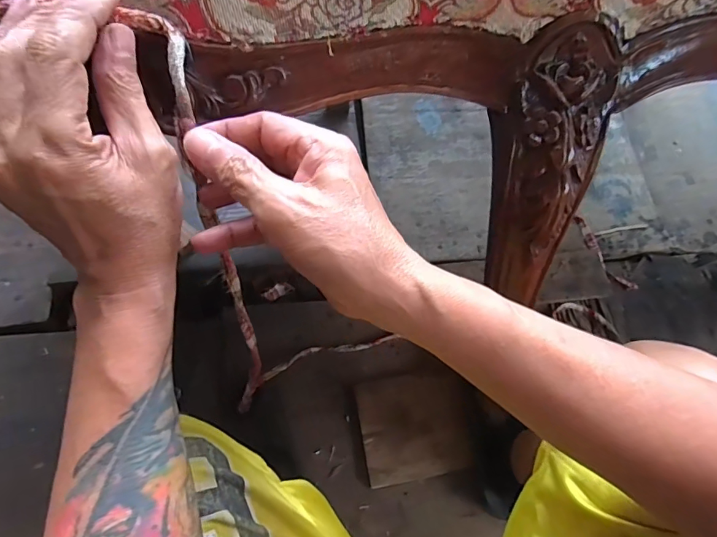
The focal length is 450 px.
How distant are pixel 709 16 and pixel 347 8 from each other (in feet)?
0.766

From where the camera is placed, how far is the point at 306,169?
0.230 m

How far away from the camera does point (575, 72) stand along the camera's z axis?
293 millimetres

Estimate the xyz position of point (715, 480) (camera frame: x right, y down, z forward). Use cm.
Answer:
(16.4, 9.8, 20.6)

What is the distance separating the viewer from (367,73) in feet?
0.924

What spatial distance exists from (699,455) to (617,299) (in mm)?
756

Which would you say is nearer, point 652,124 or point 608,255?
point 608,255

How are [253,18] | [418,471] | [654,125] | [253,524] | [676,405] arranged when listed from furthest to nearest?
[654,125] → [418,471] → [253,524] → [253,18] → [676,405]

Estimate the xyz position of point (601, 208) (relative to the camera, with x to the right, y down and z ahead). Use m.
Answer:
(0.522, -0.128, 0.957)

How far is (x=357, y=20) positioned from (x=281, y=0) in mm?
46

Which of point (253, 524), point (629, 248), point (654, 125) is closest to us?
point (253, 524)

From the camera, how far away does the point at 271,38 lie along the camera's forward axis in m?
0.261

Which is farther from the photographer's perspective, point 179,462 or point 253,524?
point 253,524

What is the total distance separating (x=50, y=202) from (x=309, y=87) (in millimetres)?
155

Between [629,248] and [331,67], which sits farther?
[629,248]

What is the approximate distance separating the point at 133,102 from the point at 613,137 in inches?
43.11

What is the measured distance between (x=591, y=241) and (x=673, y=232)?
0.651ft

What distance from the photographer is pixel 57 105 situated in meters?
0.191

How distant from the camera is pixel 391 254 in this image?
8.61 inches

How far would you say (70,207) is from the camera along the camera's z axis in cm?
21.0

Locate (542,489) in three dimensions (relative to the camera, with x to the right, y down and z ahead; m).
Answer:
(0.156, 0.188, 0.378)

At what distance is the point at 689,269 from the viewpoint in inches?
34.87

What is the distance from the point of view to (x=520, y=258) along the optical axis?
360mm
